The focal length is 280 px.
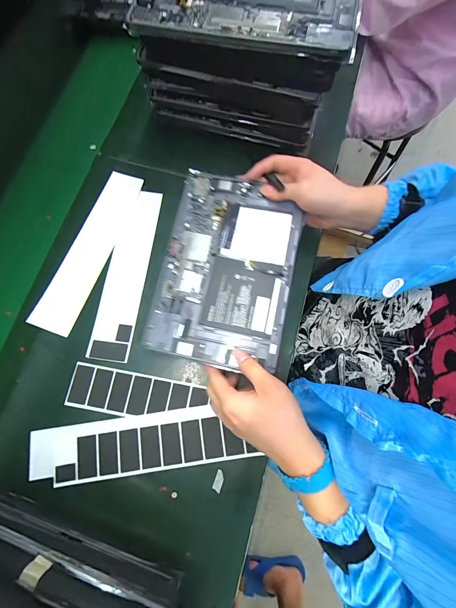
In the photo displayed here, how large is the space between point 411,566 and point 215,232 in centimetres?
35.8

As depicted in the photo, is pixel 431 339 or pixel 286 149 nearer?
pixel 431 339

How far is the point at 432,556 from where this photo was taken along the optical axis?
0.169m

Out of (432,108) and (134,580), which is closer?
(134,580)

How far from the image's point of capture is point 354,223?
0.370 meters

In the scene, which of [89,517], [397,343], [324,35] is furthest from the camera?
[89,517]

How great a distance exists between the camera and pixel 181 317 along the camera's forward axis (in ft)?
1.159

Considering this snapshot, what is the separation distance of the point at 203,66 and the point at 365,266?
32.2cm

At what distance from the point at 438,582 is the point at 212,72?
1.706ft

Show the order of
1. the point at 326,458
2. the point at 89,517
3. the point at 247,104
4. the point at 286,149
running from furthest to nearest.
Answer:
the point at 286,149 > the point at 247,104 > the point at 89,517 > the point at 326,458

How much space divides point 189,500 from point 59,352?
0.853 feet

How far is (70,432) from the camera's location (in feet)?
1.184

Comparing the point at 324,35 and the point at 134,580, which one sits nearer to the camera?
the point at 134,580

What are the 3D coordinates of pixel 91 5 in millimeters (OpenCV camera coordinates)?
(-257, -560, 519)

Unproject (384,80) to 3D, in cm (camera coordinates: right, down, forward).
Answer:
(37.8, -54.0, 66.9)

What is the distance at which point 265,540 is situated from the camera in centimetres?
95.4

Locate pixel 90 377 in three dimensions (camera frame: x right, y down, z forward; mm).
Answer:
(-188, 101, 379)

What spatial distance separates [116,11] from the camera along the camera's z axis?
0.505m

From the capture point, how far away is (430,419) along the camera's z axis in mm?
177

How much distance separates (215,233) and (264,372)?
0.196m

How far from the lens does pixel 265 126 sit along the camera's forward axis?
42.7cm

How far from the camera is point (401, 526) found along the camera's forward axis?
19.0 centimetres

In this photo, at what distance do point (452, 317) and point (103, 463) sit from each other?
40.5cm
